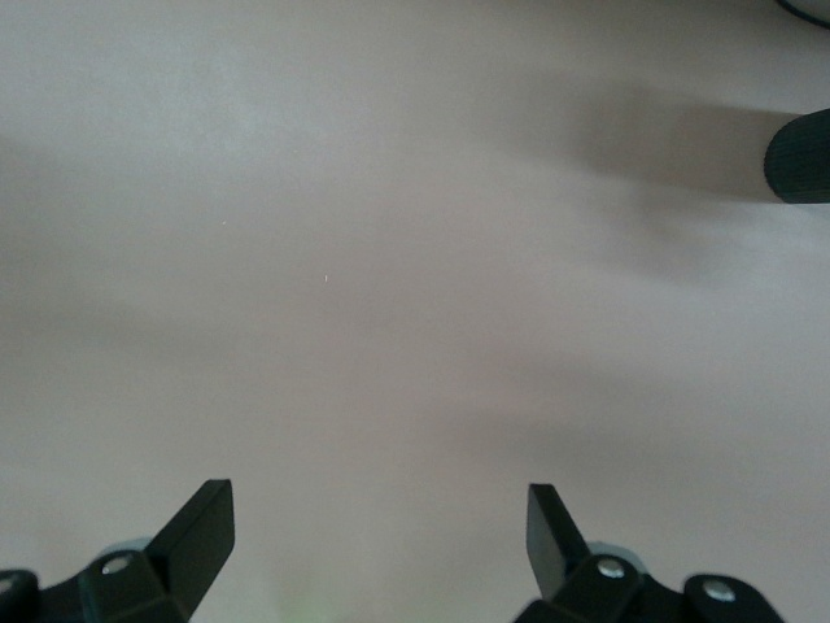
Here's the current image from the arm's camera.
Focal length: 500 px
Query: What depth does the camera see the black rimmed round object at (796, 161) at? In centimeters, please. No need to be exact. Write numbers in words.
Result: fifty centimetres
